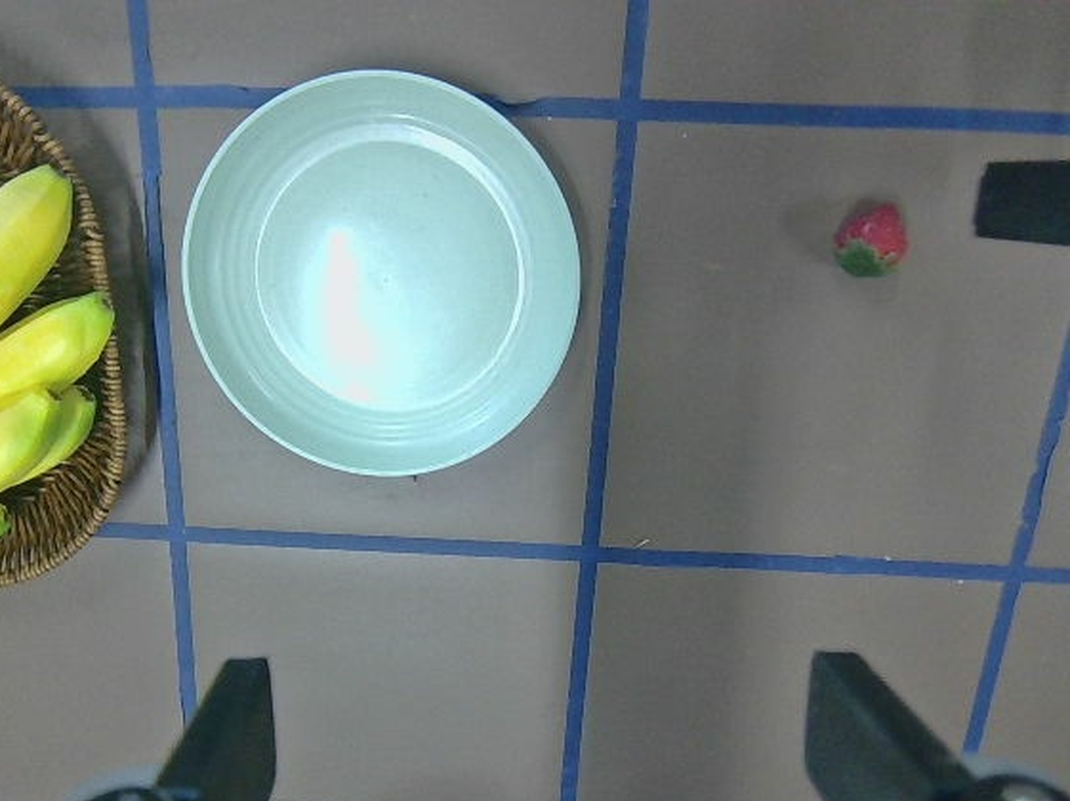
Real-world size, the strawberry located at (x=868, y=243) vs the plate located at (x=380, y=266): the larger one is the plate.
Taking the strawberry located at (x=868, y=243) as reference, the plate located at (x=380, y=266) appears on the left side in the photo.
